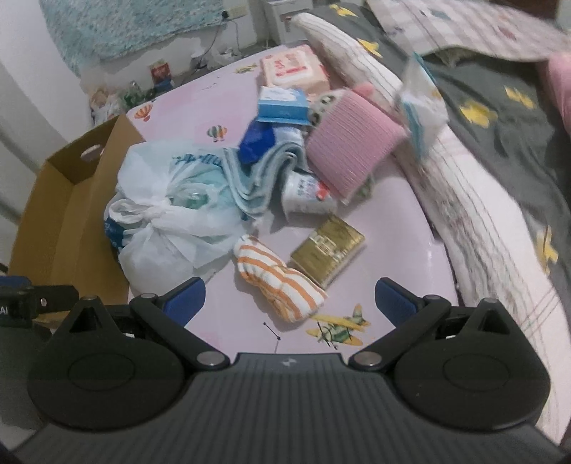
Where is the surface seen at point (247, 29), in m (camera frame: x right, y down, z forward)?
(-0.338, -1.488, 1.628)

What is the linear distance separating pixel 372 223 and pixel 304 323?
0.500 feet

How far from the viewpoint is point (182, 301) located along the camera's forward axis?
0.100 m

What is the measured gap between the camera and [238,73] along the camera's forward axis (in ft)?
1.943

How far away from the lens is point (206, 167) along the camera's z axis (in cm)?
32.9

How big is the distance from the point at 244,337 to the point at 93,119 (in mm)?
2259

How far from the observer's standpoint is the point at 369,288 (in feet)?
0.977

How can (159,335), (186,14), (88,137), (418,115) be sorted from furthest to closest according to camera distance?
(186,14), (88,137), (418,115), (159,335)

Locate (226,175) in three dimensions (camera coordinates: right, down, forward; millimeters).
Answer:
(-85, -61, 336)

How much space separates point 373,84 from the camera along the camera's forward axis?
1.198 feet

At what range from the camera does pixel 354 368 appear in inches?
2.16

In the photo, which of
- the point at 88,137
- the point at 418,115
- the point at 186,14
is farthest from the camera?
the point at 186,14

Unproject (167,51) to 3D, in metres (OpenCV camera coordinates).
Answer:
(-0.962, -1.326, 1.587)

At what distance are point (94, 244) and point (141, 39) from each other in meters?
1.963

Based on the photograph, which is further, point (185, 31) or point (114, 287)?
point (185, 31)

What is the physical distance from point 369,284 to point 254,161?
0.702 ft

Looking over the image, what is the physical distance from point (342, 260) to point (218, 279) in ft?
0.547

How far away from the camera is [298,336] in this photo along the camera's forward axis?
28.8 cm

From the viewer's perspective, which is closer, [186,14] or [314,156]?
[314,156]

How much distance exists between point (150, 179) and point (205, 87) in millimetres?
430

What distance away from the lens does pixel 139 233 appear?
28.3 cm

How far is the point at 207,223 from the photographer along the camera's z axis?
305mm

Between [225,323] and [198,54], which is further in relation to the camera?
[198,54]
